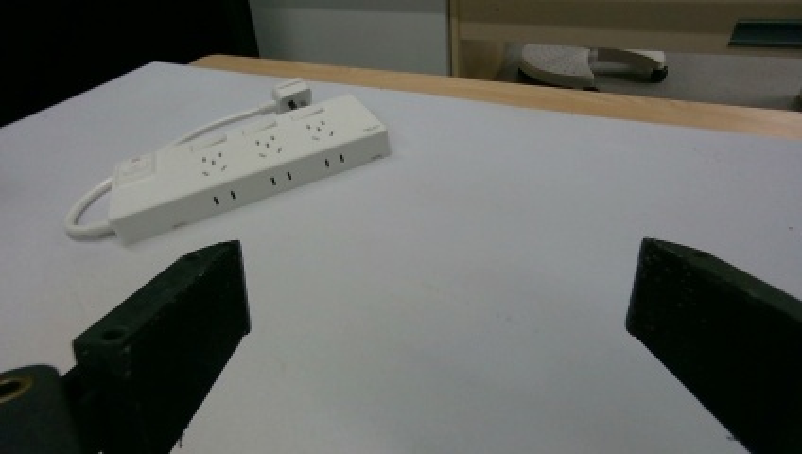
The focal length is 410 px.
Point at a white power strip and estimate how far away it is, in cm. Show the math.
Location: (207, 174)
Opposite edges: (110, 207), (376, 119)
Size in the image = sqrt((376 - 110)^2 + (207 - 119)^2) = 280 px
Real size: about 20.8 cm
Depth = focal length * real size / size in the image = 410 * 20.8 / 280 = 30.5 cm
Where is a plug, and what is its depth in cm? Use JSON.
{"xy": [290, 91], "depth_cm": 39.3}
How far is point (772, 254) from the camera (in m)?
0.226
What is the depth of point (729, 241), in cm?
23.6
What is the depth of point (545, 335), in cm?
20.3
